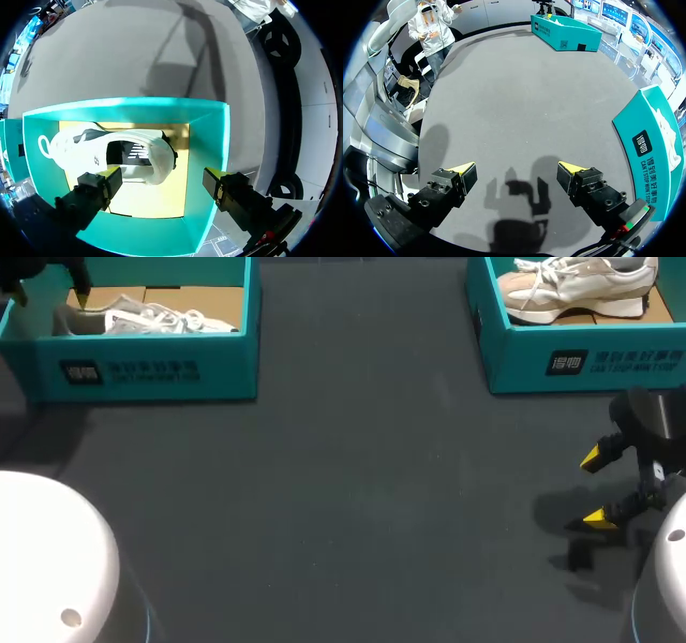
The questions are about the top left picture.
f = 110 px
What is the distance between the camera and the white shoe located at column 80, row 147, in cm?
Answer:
13.6 centimetres.
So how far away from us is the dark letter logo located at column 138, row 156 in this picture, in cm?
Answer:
19.7 centimetres.
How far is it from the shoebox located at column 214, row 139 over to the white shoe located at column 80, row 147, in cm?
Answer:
19.4 centimetres.
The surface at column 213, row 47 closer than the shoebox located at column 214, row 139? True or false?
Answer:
False.
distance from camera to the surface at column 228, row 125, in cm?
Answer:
11.2 centimetres.
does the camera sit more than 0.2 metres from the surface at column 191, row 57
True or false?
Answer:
True.
